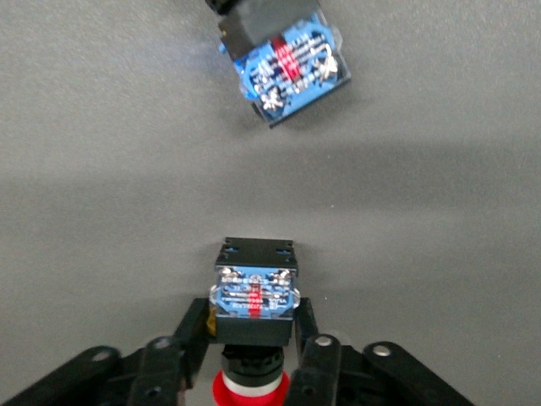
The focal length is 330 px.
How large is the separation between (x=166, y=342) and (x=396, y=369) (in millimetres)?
78

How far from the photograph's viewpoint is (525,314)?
17.1 centimetres

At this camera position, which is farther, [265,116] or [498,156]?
[498,156]

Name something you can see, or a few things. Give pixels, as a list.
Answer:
- red button (249, 396)

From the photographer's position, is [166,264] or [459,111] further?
[166,264]

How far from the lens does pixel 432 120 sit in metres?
0.14

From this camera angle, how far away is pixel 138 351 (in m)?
0.12

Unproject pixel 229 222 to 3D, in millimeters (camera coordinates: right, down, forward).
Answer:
(-21, 8, 156)

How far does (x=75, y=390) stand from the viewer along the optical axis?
9.4 centimetres

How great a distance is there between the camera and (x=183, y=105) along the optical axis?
5.49 inches

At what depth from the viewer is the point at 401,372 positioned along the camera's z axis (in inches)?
3.86

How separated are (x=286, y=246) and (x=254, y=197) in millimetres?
27

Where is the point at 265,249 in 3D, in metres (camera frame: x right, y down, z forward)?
(-0.004, 0.020, 0.150)

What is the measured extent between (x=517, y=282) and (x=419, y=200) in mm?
71

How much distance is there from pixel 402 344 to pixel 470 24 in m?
0.15

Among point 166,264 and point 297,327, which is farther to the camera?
point 166,264

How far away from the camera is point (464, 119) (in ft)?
0.46

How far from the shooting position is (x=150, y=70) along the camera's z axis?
13.5 cm
